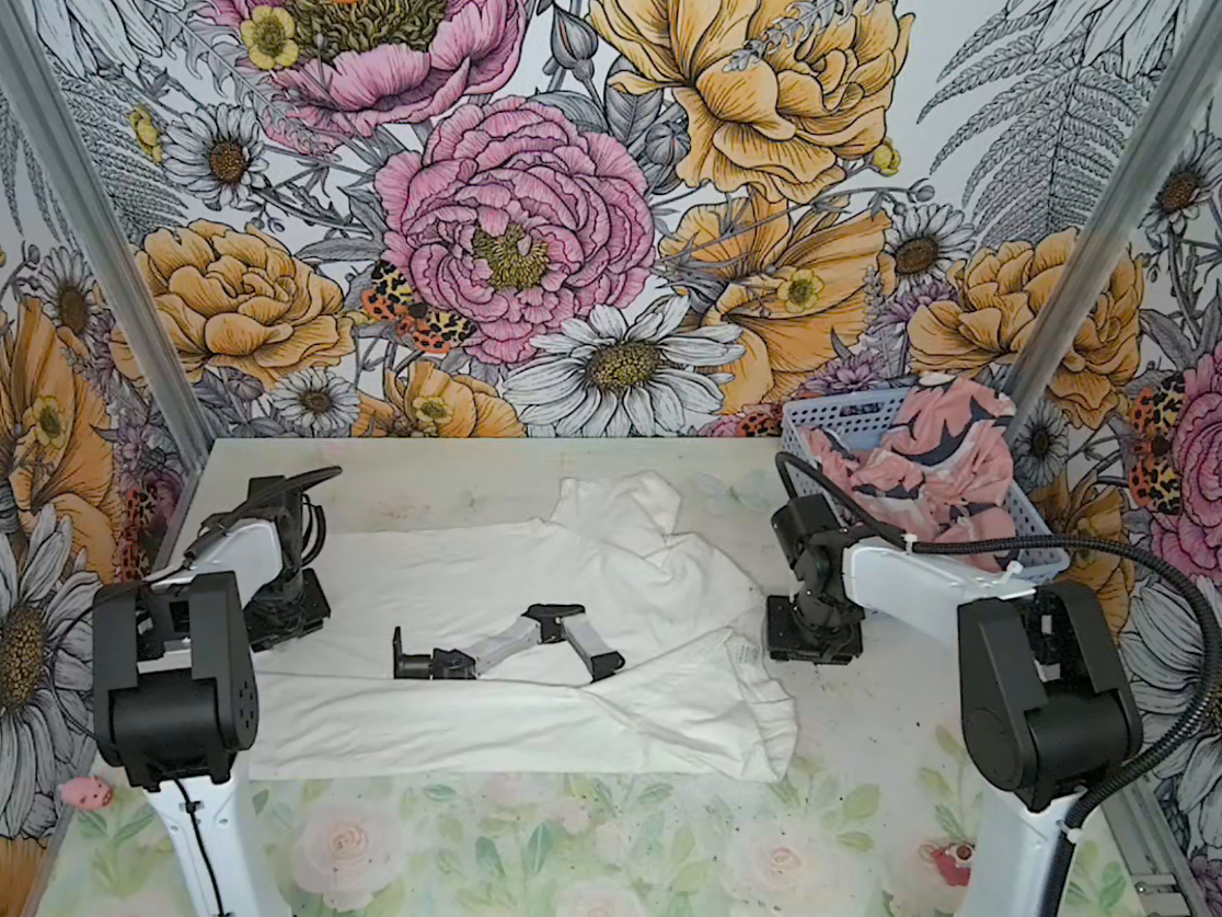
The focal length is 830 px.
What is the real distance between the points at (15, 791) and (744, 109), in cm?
105.6
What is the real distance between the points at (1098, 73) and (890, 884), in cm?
87.3
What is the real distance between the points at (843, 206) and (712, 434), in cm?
38.5
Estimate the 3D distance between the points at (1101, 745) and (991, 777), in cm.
7.0
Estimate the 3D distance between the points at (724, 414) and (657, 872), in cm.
66.6
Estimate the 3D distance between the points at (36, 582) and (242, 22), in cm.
62.1
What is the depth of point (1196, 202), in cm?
88.3
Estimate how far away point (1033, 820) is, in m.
0.563
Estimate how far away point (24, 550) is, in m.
0.871
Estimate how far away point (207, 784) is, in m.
0.576
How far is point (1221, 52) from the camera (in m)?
0.830
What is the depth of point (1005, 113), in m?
0.916
